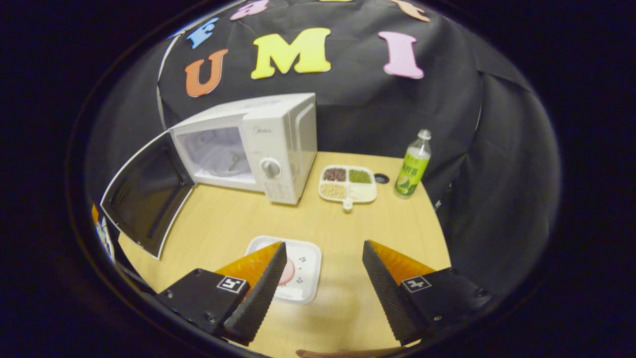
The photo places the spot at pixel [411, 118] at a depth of 55 centimeters.
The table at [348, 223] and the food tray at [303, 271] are 16 centimeters apart.
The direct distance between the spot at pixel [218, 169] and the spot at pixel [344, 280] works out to 51 centimeters.
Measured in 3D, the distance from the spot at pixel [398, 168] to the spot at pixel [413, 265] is 52 centimeters.
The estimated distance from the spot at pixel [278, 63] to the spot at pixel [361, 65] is 33 centimeters.
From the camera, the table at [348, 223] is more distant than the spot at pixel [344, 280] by 11 centimeters.
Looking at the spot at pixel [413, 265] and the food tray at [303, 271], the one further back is the food tray at [303, 271].
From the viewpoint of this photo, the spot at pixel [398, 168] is 54 centimeters away.
